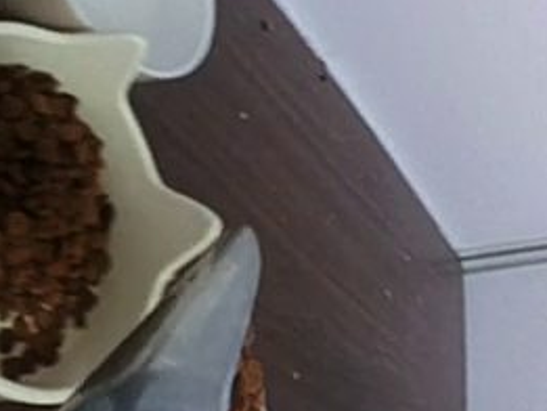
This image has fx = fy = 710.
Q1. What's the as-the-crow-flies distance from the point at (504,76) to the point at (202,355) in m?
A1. 0.640 metres

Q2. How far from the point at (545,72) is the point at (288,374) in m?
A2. 0.417 metres

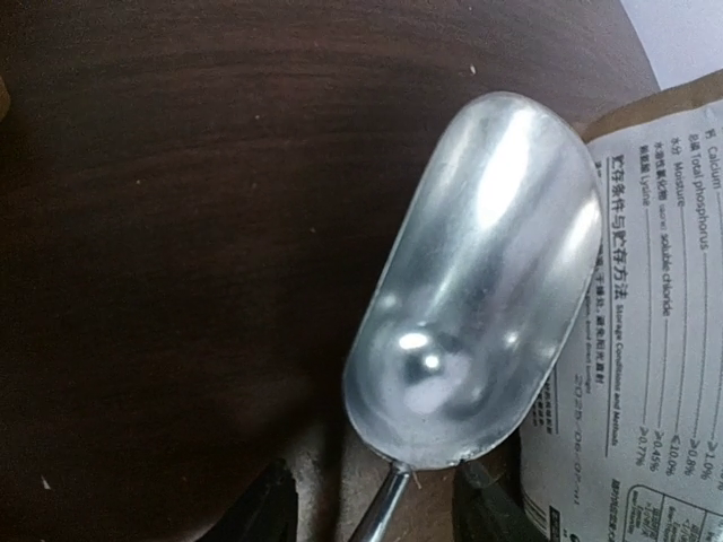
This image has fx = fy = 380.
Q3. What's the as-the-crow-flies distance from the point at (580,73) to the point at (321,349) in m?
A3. 0.303 metres

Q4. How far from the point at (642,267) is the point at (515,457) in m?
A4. 0.122 metres

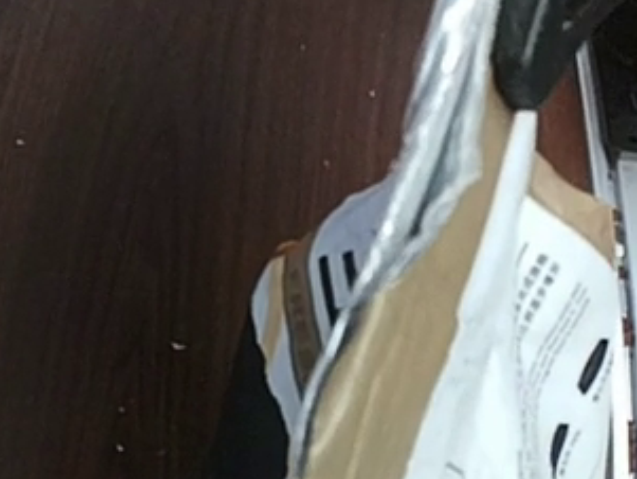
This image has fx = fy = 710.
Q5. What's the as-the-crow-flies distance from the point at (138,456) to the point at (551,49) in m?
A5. 0.332 metres

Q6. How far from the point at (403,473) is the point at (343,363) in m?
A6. 0.028 metres

